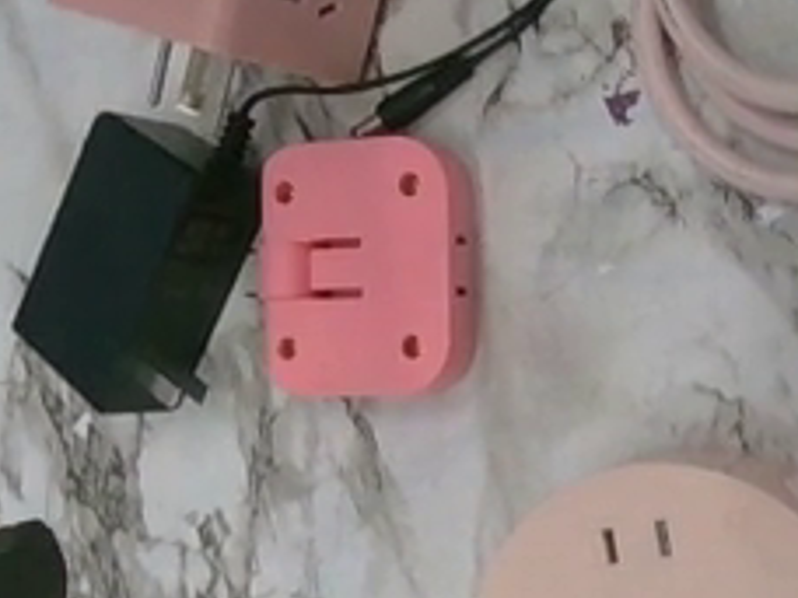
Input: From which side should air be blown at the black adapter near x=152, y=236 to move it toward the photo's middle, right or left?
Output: left
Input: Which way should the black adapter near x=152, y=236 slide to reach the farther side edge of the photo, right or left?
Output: right
